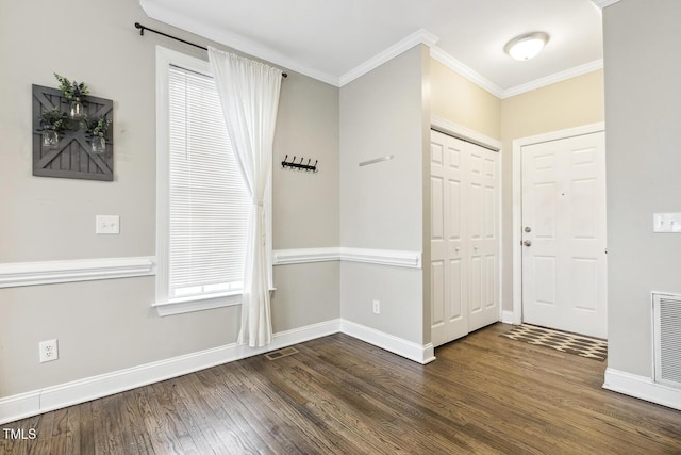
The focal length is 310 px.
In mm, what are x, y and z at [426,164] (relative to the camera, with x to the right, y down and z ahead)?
(753, -552, 2709)

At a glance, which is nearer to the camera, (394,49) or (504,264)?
(394,49)

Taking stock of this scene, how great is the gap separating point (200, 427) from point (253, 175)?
189cm

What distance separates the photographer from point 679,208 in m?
1.92

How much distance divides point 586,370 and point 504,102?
2996 mm

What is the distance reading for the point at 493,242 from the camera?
372 cm

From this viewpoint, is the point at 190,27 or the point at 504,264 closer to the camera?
the point at 190,27

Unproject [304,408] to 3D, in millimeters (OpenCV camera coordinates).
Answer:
(-231, 1171, 1996)

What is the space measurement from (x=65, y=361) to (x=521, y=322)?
14.1 feet

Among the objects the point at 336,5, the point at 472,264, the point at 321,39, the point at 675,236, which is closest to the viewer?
the point at 675,236

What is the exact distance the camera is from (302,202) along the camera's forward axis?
3.21 meters

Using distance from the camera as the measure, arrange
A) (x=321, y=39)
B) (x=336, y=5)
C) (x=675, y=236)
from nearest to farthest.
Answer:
1. (x=675, y=236)
2. (x=336, y=5)
3. (x=321, y=39)

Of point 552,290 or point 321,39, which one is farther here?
point 552,290

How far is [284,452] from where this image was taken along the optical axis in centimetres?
161

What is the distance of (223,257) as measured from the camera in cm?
269

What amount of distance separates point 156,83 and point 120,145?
1.82ft

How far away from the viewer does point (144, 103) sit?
230 centimetres

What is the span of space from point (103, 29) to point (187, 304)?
6.76 ft

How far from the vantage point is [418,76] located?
8.83 feet

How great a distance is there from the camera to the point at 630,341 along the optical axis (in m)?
2.10

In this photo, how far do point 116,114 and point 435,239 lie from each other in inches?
109

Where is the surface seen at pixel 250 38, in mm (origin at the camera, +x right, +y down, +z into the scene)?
(-796, -1668, 2730)

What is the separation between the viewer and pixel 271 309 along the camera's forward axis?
296 centimetres
